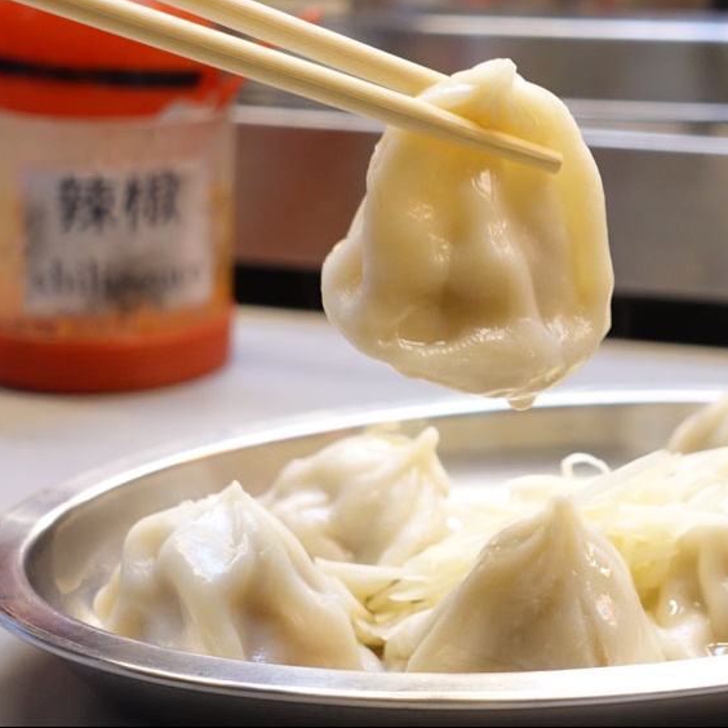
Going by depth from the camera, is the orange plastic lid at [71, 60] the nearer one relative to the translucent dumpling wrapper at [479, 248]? no
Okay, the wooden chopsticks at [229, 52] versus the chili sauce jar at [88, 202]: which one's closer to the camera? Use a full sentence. Of the wooden chopsticks at [229, 52] and the chili sauce jar at [88, 202], the one in front from the camera's view is the wooden chopsticks.
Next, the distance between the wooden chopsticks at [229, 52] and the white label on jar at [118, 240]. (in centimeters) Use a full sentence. The 3D distance between the wooden chopsticks at [229, 52] and the white label on jar at [118, 240] comes to 22.2 cm.
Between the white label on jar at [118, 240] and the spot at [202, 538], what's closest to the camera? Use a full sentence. Between the white label on jar at [118, 240] and the spot at [202, 538], the lens is nearest to the spot at [202, 538].
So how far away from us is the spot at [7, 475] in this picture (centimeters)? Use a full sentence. From where the picture was taken, the spot at [7, 475] is about 58.6 cm away.
